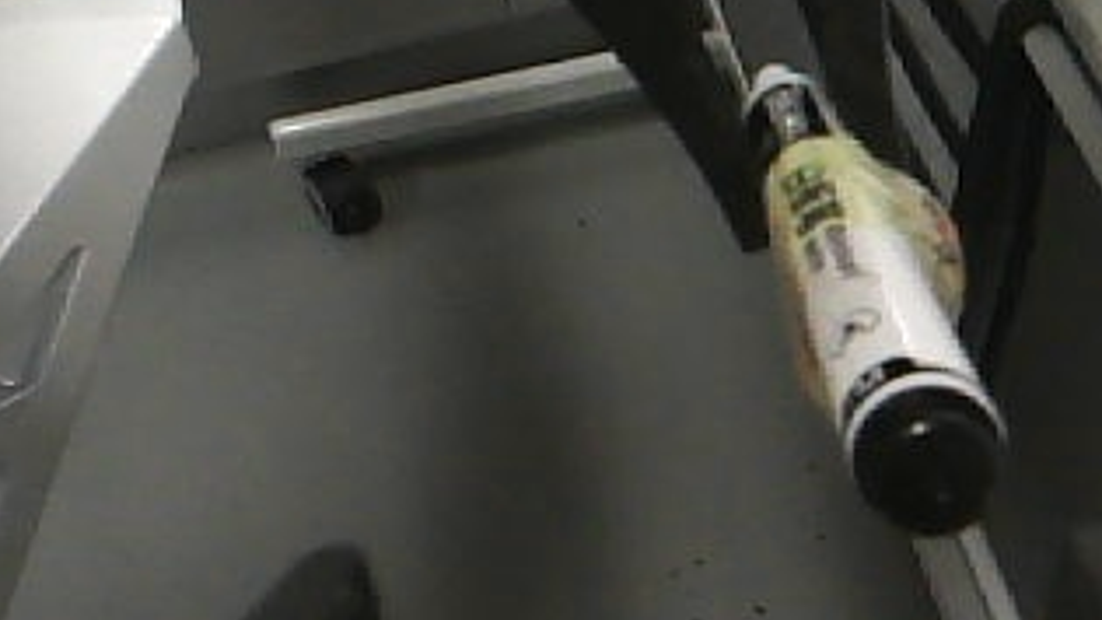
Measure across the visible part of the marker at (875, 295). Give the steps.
Physical size ≈ 2.0 cm
Endpoints: (792, 318), (964, 272)
Apparent size = √((964 − 792)² + (318 − 272)²) = 178 px
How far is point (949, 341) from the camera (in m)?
0.167
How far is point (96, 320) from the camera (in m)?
0.502
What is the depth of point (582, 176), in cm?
140.2
